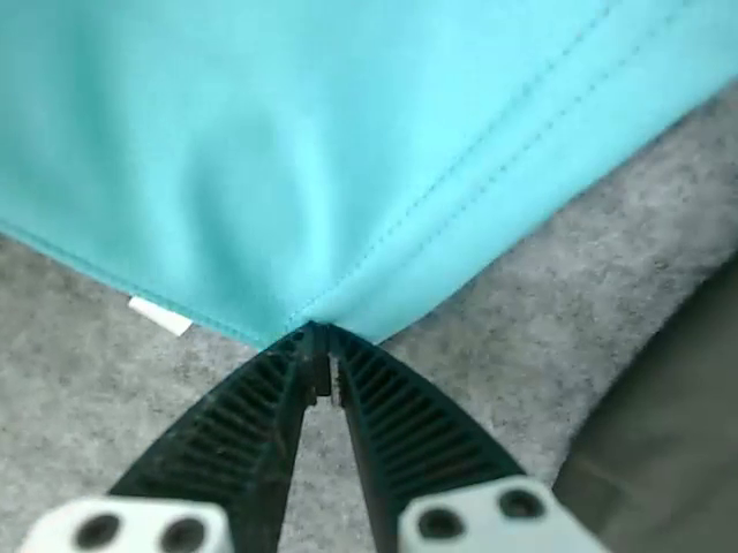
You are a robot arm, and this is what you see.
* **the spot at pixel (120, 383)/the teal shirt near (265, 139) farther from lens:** the spot at pixel (120, 383)
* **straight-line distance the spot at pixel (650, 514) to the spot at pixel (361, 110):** 0.119 m
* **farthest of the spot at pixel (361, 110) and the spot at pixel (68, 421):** the spot at pixel (68, 421)
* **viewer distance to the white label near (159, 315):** 0.129 m
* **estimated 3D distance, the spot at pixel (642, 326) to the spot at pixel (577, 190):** 0.041 m
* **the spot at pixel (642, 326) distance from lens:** 0.128 m
